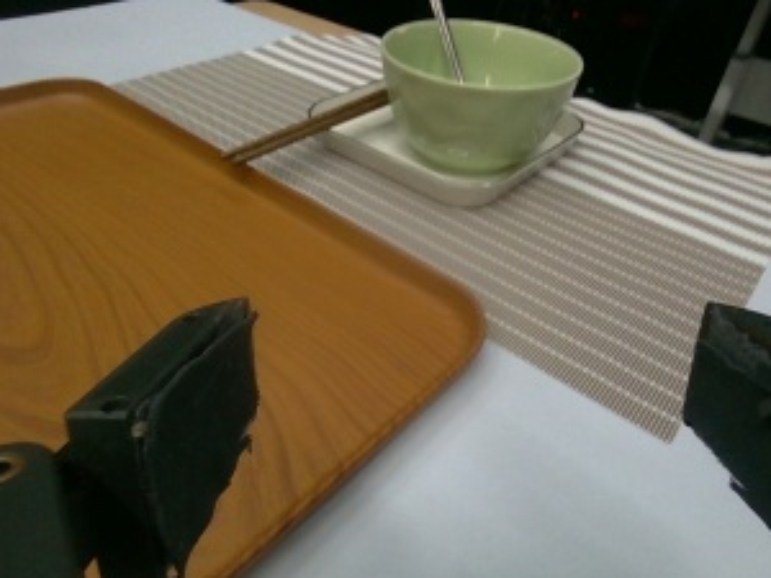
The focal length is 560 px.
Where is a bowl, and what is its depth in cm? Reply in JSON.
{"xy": [474, 124], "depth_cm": 30.5}
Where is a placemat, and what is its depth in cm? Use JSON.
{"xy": [638, 235], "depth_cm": 31.6}
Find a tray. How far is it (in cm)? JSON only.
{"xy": [70, 222], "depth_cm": 28.3}
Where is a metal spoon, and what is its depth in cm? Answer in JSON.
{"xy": [451, 50], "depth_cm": 36.8}
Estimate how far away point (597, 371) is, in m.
0.23
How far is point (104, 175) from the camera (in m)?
0.32
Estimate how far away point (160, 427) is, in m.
0.07
